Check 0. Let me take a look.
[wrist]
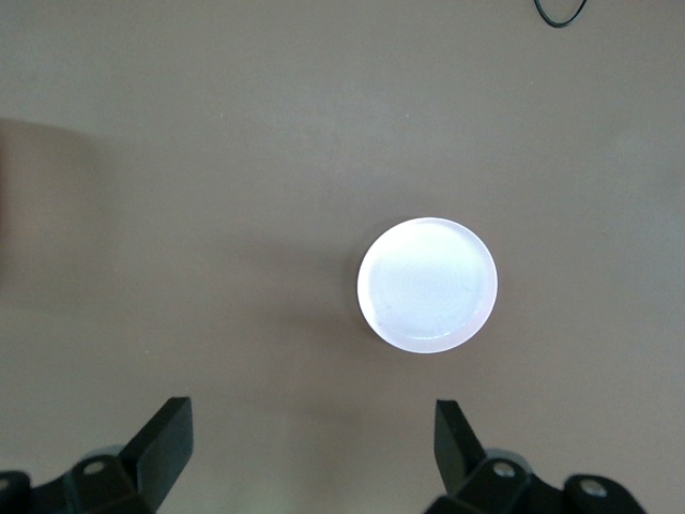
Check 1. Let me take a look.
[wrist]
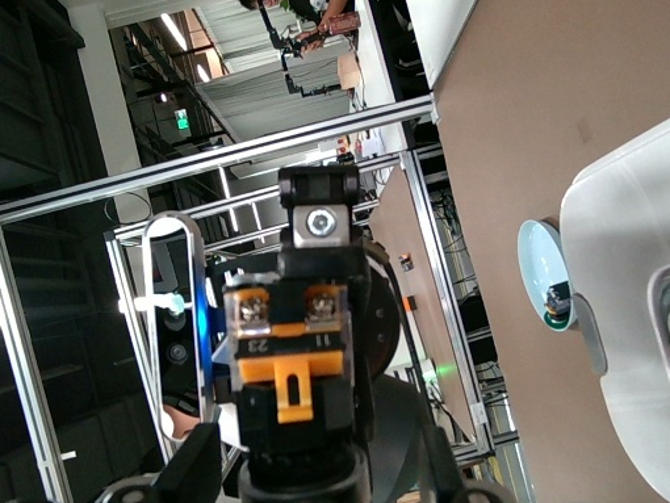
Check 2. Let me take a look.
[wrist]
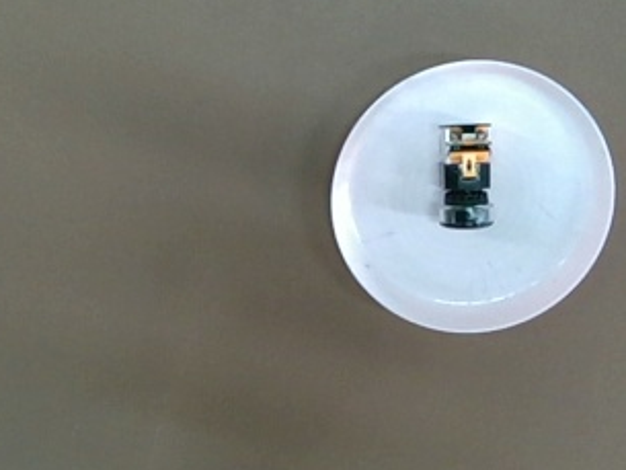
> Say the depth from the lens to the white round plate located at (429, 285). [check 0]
about 56.4 centimetres
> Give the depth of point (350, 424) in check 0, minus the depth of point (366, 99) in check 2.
8.5 centimetres
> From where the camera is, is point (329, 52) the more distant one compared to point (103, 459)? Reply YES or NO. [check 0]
YES
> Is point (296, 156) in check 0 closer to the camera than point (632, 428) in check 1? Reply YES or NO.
NO
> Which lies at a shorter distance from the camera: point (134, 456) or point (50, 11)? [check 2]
point (50, 11)
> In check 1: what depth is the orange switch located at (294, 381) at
about 12.9 centimetres
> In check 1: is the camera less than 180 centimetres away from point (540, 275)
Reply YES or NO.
YES
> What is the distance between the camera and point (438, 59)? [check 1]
about 115.4 centimetres
